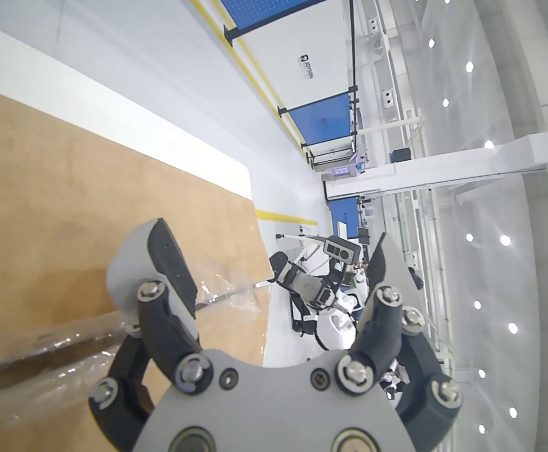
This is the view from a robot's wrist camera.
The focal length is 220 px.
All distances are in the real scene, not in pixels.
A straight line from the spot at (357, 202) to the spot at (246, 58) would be four hundred forty-six centimetres long.
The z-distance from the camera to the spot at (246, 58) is two hundred twenty-three centimetres.
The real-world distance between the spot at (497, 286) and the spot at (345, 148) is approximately five hundred two centimetres.
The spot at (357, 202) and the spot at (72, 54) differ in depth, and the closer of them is the spot at (72, 54).
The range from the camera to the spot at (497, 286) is four hundred ninety-two centimetres.
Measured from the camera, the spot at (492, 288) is five hundred two centimetres away.
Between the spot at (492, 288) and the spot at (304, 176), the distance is five hundred forty-six centimetres.
